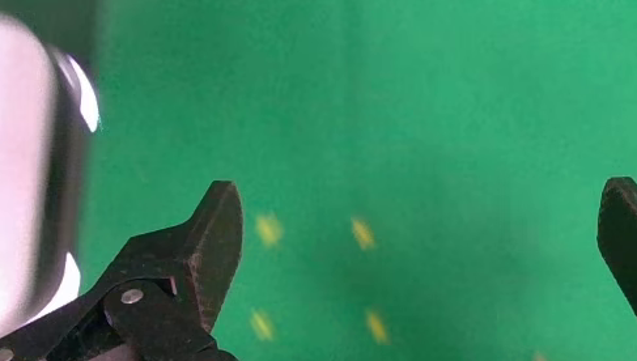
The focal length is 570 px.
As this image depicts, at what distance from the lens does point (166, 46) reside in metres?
0.409

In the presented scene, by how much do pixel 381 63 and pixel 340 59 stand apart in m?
0.029

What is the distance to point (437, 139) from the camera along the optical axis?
388 millimetres

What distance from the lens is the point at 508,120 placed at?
1.273 ft

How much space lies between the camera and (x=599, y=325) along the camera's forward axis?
0.365m

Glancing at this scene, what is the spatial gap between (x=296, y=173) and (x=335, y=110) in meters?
0.051

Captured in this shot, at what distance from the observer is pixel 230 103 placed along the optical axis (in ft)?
1.311

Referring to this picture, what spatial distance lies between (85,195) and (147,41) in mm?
113

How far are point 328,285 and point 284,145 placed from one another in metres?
0.098

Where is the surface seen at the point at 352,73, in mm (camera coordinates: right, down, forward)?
(24, -75, 397)

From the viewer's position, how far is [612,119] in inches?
15.13

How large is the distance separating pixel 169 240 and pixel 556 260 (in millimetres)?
317

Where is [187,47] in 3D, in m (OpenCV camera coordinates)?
(-0.090, -0.093, 0.408)

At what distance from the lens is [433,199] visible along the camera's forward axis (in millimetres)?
383

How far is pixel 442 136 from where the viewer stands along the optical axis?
1.273 feet

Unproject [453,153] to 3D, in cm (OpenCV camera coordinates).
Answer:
(9.3, -1.9, 38.6)

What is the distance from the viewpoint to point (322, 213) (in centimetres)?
38.5

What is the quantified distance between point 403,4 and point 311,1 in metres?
0.065
